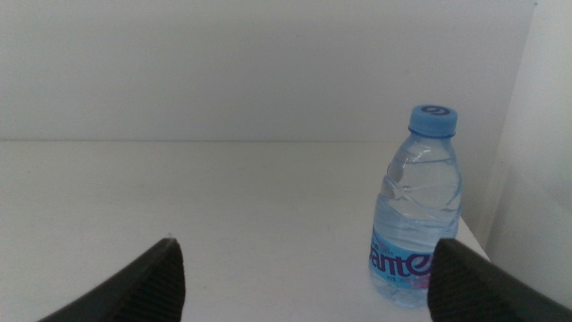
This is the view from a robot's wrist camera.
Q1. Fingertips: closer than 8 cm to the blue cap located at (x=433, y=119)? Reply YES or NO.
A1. NO

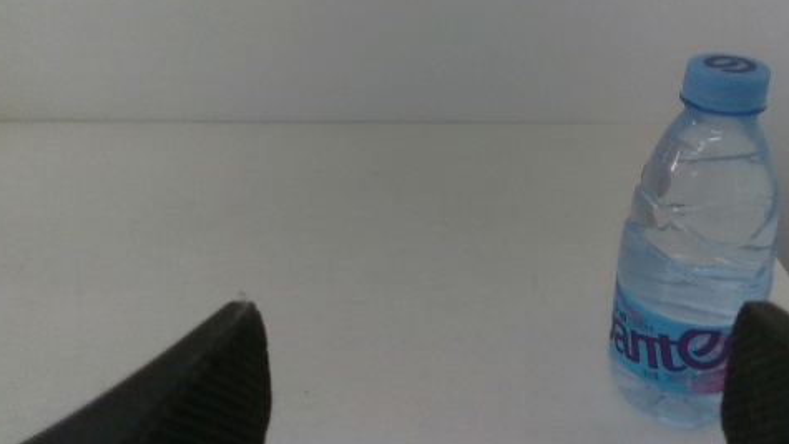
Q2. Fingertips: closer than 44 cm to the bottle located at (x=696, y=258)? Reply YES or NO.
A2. YES

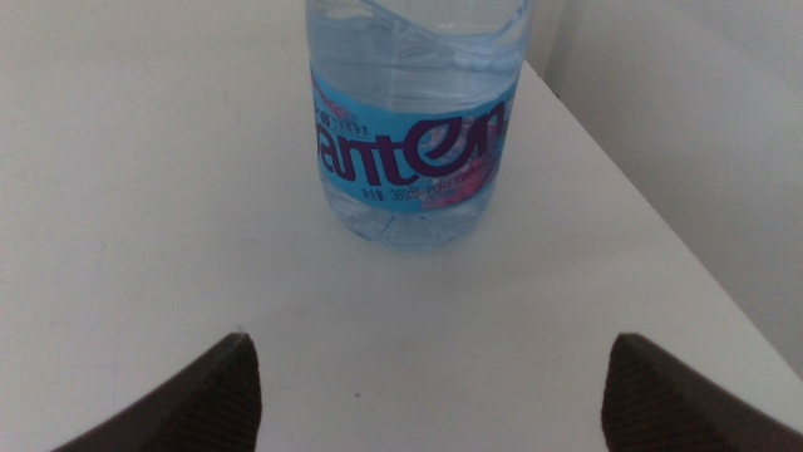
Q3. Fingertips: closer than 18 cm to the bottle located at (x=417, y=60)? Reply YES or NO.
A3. YES

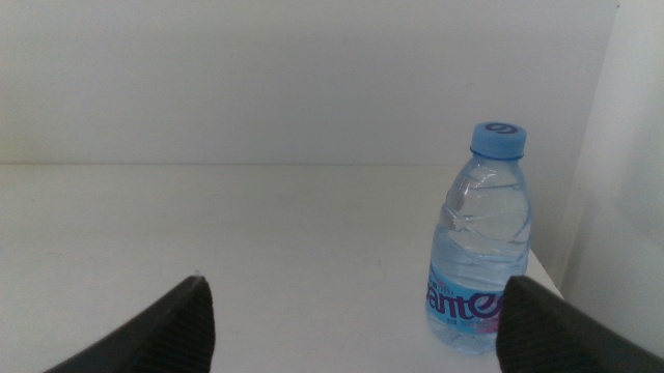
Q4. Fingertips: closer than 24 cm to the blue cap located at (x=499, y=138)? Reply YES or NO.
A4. YES

